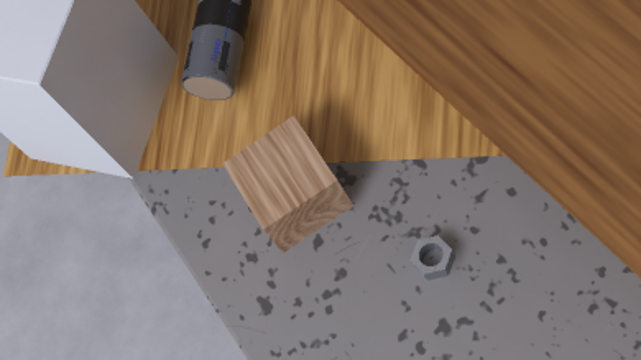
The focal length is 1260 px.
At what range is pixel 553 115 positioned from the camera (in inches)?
21.68

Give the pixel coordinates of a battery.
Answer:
[216, 43]

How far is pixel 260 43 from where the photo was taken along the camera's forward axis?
0.62 metres

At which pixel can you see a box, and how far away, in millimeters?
(55, 55), 532 millimeters

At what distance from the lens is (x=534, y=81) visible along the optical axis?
1.837ft

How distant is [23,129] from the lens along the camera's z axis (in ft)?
1.94

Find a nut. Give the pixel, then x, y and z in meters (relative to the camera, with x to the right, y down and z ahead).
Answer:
(428, 247), at (0.046, 0.029, 0.549)

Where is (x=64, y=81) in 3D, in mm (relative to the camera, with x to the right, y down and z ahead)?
(-111, -43, 542)

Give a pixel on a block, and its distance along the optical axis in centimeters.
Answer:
(288, 184), 55.3 centimeters

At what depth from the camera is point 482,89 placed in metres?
0.56

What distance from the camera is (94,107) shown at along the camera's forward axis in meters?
0.57

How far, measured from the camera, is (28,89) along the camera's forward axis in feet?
1.75

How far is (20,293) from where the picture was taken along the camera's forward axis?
4.326 ft

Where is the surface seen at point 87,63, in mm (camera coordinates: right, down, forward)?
(-104, -52, 557)
